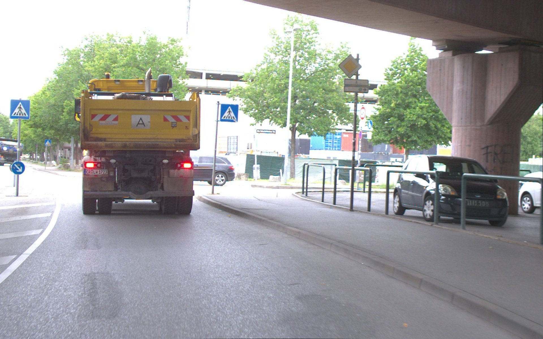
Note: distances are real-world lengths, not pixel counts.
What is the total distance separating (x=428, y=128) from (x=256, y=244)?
5035cm

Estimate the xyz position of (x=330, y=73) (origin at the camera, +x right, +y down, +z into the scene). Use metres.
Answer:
(3.97, -6.00, 63.33)

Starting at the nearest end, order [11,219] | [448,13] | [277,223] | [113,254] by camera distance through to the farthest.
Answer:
1. [113,254]
2. [277,223]
3. [11,219]
4. [448,13]

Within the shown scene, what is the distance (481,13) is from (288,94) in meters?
36.9

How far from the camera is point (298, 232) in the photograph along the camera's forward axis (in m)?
17.0

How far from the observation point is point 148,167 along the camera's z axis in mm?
20908

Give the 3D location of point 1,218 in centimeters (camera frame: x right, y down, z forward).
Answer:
(-562, 109, 2034)

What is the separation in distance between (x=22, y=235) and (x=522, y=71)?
602 inches

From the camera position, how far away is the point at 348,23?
27.4 m

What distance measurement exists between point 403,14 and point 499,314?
17.0m

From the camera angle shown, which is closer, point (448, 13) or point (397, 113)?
point (448, 13)

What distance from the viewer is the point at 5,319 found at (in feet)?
28.3

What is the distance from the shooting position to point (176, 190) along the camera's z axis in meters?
21.4

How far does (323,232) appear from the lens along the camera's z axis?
16.5 m

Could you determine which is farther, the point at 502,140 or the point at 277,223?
the point at 502,140

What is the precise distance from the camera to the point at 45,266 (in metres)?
12.3

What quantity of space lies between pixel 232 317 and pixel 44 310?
1.83m

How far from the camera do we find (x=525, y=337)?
25.4 ft

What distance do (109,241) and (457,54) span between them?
16.2m

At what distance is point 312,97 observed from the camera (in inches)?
2447

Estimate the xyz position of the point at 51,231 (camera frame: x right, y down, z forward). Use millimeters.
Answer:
(-3920, 1171, 17363)

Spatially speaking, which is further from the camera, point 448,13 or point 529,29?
point 529,29

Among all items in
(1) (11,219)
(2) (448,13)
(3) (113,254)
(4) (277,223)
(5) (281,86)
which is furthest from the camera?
(5) (281,86)
